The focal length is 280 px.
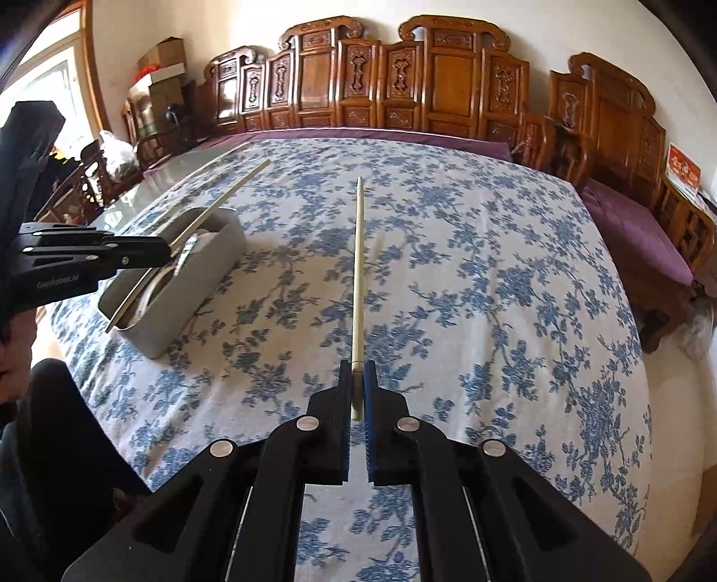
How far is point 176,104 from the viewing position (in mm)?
1239

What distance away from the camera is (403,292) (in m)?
0.281

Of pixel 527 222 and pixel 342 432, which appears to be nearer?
pixel 342 432

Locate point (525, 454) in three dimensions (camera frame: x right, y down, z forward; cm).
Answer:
(13.2, 11.9, 16.2)

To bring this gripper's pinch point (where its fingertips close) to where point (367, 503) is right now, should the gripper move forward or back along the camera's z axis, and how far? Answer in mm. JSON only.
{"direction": "forward", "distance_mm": 25}

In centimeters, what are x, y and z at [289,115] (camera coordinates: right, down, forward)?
(-38.8, -107.2, 129.0)

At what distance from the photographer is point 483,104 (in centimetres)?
90.1

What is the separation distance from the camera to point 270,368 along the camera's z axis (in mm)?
232

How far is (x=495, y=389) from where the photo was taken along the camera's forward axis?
0.203m

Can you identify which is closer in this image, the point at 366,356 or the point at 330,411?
the point at 330,411

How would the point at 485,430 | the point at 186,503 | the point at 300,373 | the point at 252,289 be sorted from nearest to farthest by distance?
the point at 186,503 → the point at 485,430 → the point at 300,373 → the point at 252,289

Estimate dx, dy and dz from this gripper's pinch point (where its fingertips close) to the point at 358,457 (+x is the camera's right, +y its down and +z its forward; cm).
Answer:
(0.0, 7.6, 4.9)

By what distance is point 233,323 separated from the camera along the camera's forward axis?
0.268m

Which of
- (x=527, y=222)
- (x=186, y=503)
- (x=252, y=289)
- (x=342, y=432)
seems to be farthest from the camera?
(x=527, y=222)

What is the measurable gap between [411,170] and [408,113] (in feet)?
2.860

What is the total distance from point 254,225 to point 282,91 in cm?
140.1

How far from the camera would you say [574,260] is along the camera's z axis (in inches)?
11.94

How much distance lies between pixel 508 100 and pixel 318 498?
1424mm

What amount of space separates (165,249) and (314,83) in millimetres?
1501

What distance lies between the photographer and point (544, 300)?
10.26 inches

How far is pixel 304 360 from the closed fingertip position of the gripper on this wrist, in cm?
11.7

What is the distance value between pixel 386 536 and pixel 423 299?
0.217 m

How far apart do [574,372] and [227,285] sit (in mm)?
392

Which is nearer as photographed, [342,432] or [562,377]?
[342,432]

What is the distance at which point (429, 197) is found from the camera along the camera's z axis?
415mm

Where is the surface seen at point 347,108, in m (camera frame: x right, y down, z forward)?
(-0.050, -0.994, 1.164)

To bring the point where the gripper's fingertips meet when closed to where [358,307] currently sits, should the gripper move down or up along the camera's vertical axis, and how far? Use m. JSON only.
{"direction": "up", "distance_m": 0.034}
